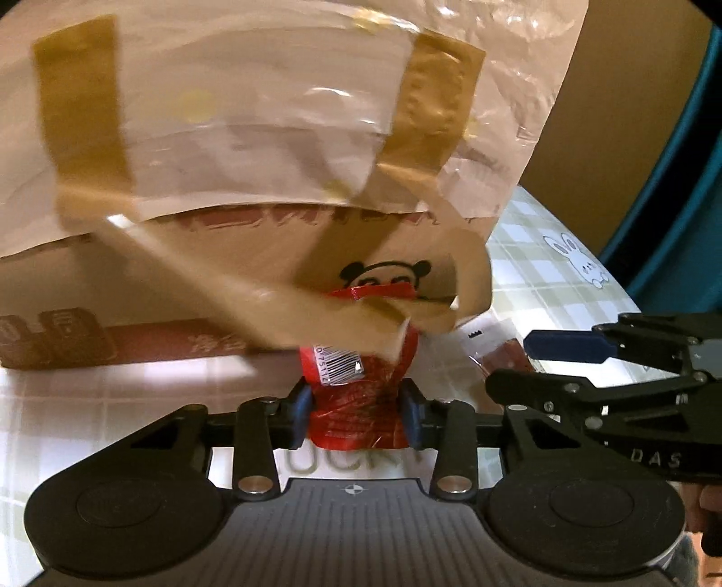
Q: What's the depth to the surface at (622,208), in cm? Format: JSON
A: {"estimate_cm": 54.5}
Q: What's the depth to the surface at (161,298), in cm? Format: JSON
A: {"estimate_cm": 11.3}
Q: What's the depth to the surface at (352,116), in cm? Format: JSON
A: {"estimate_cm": 8.3}
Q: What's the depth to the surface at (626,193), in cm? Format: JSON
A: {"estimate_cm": 52.3}
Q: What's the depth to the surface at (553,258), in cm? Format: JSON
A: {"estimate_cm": 32.0}
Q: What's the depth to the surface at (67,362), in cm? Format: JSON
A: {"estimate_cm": 12.5}
